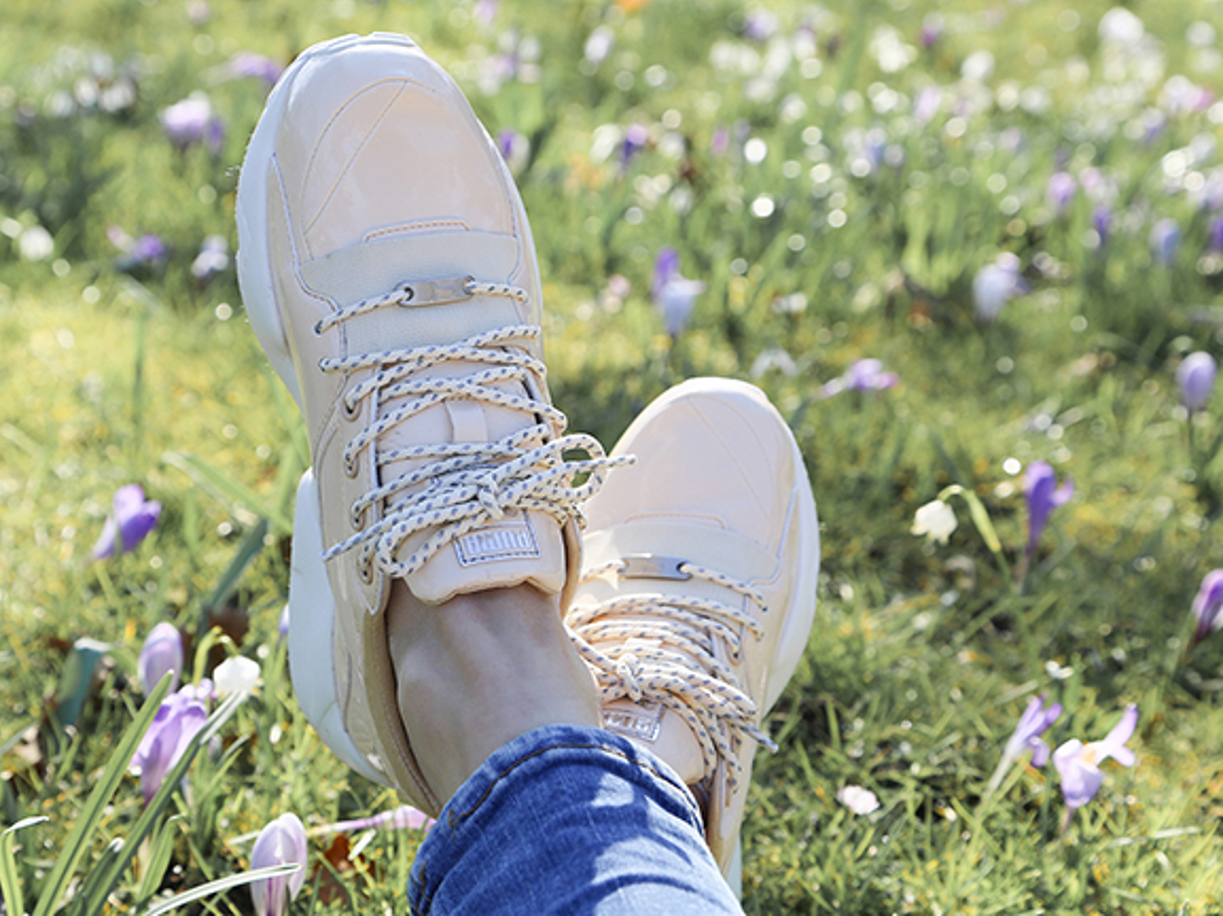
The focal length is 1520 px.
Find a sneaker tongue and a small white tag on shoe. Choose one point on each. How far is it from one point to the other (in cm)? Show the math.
Sneaker tongue: at (454, 416), depth: about 51.6 cm
Small white tag on shoe: at (499, 543), depth: about 47.4 cm
Gap in the image plane: about 4.4 cm
Depth gap = 51.6 - 47.4 = 4.2 cm
Straight-line distance = sqrt(gap in the image plane^2 + depth gap^2) = sqrt(4.4^2 + 4.2^2) = 6.1 cm
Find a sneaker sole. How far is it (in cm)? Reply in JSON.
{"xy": [308, 512], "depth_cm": 53.7}
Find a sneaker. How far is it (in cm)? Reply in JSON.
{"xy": [403, 372], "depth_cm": 52.7}
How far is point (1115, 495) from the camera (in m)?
0.721
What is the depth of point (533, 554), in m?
0.474
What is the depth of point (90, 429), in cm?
68.5
